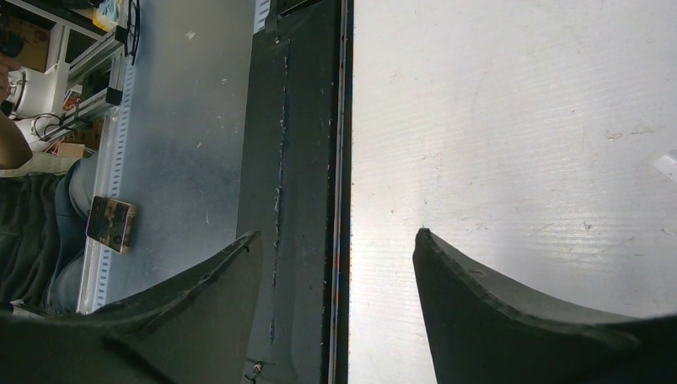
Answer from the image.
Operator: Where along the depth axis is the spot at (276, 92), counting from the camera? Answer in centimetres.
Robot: 40.4 cm
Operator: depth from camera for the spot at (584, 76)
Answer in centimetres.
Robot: 22.6 cm
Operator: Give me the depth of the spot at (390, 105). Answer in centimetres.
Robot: 31.2 cm
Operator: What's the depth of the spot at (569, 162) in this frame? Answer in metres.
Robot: 0.224 m
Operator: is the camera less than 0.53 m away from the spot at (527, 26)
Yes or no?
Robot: yes
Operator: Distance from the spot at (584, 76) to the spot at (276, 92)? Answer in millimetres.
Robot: 288 mm
